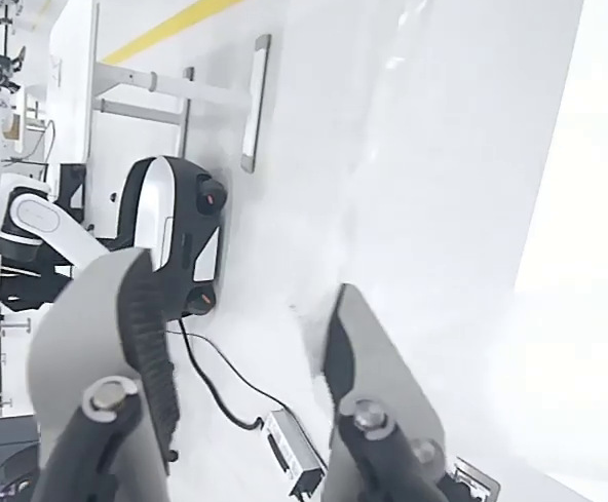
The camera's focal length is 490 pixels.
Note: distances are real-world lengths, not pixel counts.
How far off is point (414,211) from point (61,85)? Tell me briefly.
roughly 137cm
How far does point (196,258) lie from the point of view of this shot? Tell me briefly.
196cm from the camera.
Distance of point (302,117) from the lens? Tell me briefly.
164cm from the camera.
